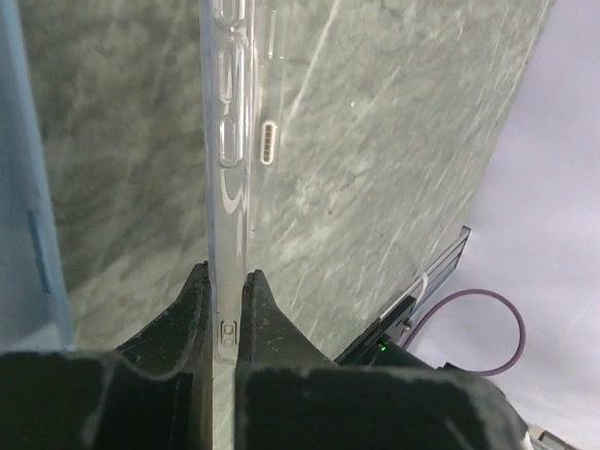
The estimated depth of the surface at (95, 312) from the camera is 0.149 meters.
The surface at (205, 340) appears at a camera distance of 0.084 meters.
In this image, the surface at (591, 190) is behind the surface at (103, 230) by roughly 0.430 meters.
